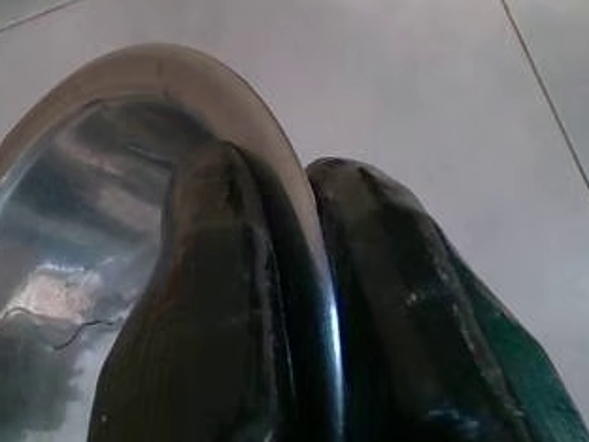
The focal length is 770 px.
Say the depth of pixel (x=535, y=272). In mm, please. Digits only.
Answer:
729
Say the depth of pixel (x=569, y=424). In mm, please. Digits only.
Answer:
66
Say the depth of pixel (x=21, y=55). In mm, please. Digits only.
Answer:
624
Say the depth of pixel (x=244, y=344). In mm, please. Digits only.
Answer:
62
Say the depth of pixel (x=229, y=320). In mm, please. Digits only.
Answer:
63
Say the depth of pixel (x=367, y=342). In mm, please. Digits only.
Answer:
69
